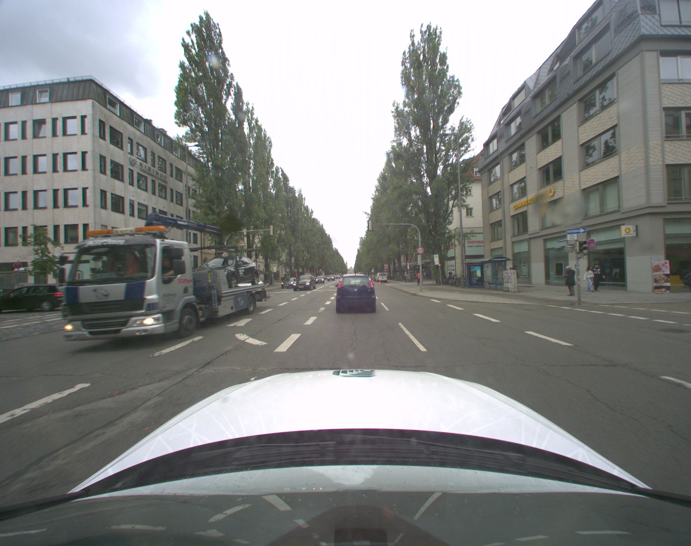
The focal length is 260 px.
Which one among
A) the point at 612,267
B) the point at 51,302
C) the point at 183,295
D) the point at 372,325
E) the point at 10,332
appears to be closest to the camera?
the point at 183,295

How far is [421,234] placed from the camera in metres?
31.7

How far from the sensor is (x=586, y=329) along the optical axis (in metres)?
6.91

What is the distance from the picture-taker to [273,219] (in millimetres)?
48634

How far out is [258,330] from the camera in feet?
24.3

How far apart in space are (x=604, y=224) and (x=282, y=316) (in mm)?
22315

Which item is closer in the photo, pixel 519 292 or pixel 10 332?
pixel 10 332

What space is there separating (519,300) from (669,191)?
49.5 feet

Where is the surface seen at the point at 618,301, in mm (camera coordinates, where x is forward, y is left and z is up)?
(12928, -13403, -1492)

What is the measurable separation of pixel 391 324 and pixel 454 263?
1549 inches

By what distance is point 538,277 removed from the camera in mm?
24513

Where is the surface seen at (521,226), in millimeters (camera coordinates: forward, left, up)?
(26638, -17655, 4595)

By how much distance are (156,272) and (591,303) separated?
18402 millimetres

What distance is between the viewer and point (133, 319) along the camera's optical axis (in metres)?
6.21

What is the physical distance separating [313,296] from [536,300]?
1420 centimetres

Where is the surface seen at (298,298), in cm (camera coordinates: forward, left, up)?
(1753, 354, -183)

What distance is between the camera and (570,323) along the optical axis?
771 centimetres

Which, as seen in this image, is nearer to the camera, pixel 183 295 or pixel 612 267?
pixel 183 295

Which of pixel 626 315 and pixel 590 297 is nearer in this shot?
pixel 626 315

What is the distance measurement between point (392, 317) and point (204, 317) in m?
6.09

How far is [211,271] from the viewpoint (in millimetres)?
9062

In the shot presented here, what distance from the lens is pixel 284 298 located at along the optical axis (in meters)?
18.7

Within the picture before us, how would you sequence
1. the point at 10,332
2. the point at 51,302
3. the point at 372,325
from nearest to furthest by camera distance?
1. the point at 372,325
2. the point at 10,332
3. the point at 51,302
